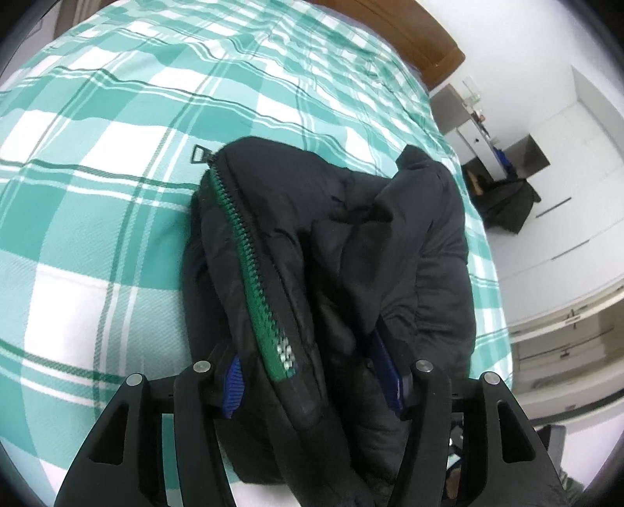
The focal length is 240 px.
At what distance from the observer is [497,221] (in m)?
1.698

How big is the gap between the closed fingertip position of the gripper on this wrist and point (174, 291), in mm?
115

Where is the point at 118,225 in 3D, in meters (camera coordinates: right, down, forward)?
(-0.163, -0.027, 0.157)

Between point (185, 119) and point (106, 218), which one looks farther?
point (185, 119)

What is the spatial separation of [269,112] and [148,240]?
26.9 centimetres

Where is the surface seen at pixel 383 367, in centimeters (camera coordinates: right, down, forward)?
(2.9, 4.2, 8.3)

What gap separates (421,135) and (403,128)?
0.623 ft

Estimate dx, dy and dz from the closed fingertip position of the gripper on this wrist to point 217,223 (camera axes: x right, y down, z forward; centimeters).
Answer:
(-5.5, -5.5, 0.6)

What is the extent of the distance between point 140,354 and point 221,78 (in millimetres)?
399

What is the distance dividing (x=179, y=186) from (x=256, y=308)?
0.163 m

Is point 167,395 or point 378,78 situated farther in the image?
point 378,78

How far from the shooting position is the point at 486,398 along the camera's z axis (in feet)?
0.169

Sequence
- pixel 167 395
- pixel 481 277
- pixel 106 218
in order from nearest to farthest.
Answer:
pixel 167 395
pixel 106 218
pixel 481 277

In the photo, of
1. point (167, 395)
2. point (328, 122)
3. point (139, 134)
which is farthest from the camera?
point (328, 122)

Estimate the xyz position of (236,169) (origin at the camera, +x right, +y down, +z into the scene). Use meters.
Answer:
(-0.048, -0.058, 0.147)

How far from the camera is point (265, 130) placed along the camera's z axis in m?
0.300

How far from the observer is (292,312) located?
0.111 meters

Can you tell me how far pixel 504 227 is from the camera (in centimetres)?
173.8

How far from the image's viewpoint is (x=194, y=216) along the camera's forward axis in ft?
0.642

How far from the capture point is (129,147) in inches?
7.06

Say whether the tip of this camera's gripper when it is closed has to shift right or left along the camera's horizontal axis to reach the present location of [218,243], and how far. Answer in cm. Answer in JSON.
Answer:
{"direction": "left", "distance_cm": 5.2}

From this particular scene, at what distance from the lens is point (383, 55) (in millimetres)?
882

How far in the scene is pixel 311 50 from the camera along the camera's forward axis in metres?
0.612

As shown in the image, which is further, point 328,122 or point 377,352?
point 328,122

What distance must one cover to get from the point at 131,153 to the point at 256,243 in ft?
0.620

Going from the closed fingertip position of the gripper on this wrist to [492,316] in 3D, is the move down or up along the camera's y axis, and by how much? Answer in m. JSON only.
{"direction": "down", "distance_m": 0.152}

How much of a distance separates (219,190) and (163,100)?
0.218 meters
